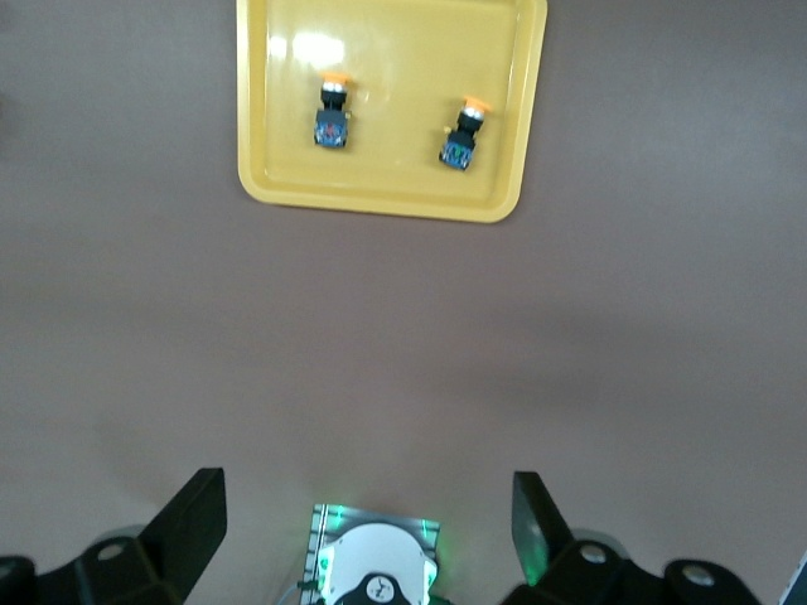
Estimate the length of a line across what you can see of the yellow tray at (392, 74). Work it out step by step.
Actual size ~ 33.7 cm
Edge pixels: (237, 111), (532, 111)
Size in the image = 532 - 237 = 295 px
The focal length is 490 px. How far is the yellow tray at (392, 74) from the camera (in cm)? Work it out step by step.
Depth = focal length * actual size / size in the image = 490 * 33.7 / 295 = 56.0 cm
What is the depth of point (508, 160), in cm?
58.0
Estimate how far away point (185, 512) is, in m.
0.12
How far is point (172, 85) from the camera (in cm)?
57.2
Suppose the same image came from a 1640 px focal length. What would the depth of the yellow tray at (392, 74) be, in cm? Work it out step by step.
Depth = focal length * actual size / size in the image = 1640 * 33.7 / 295 = 187.3 cm
